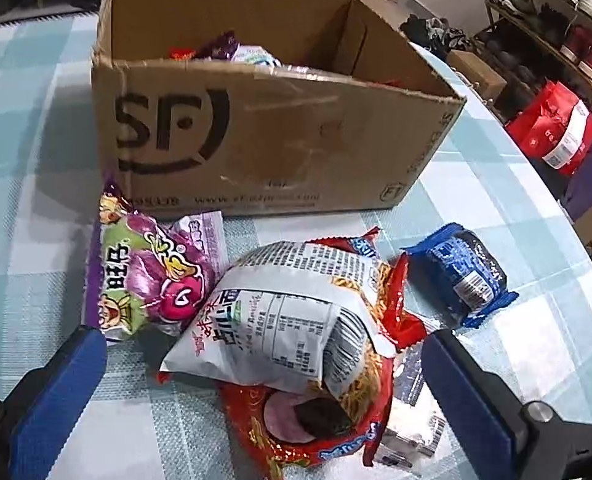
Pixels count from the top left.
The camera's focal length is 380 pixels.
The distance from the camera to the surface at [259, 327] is 5.1 inches.
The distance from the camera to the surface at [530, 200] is 13.5 inches.
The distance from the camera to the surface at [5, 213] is 7.3 inches.
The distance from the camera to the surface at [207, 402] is 6.5 inches.
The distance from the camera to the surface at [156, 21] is 9.5 inches.
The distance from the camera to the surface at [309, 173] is 8.4 inches.
